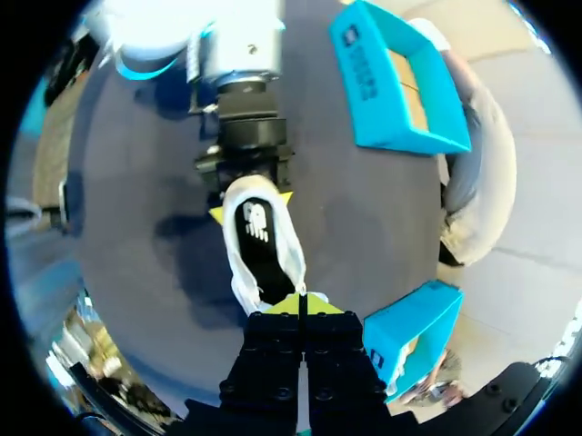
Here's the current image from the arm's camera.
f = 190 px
Compute the depth of point column 369, row 335 in camera coordinates. Report lengths in metres.
0.411 m
closer to camera: point column 458, row 143 or point column 367, row 104?
Point column 367, row 104
Estimate the camera's range to point column 331, row 358. Report lengths in metres.
0.064 m
Depth of point column 184, row 279 from the viewer in metres?
0.273 m
